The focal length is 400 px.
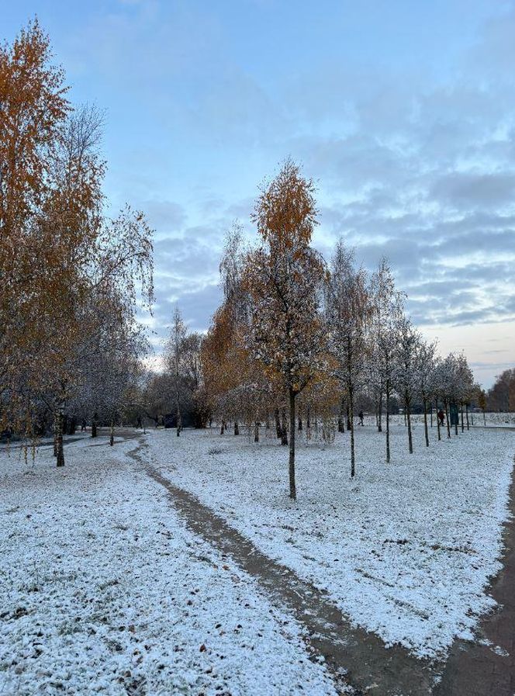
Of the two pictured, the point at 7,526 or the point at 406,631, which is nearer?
the point at 406,631

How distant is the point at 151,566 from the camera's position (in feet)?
18.8

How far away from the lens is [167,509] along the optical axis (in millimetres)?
8766

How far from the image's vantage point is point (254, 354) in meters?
10.2

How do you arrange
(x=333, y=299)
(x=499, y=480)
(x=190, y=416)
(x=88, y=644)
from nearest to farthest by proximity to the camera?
(x=88, y=644) < (x=499, y=480) < (x=333, y=299) < (x=190, y=416)

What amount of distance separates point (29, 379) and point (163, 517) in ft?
13.1

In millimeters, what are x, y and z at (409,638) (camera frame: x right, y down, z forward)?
(1570, 2996, 4090)

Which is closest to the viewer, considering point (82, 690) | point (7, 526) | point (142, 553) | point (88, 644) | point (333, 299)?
point (82, 690)

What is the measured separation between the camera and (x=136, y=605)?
464 cm

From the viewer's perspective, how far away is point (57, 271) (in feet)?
26.5

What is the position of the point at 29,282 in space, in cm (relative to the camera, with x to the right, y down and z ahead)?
(-429, -122, 745)

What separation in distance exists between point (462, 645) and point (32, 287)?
8357 millimetres

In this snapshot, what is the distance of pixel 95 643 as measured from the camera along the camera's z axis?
3891mm

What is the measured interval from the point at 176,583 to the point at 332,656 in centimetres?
226

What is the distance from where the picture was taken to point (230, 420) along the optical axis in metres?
23.9

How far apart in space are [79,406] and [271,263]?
14877 millimetres

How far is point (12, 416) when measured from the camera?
854cm

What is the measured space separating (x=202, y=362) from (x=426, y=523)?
22636 millimetres

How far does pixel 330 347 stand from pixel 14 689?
10.3 metres

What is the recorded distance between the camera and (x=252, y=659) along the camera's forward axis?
146 inches

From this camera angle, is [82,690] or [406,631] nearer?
[82,690]

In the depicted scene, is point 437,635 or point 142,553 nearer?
point 437,635

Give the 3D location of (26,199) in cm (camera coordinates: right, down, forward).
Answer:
(-521, -334, 896)
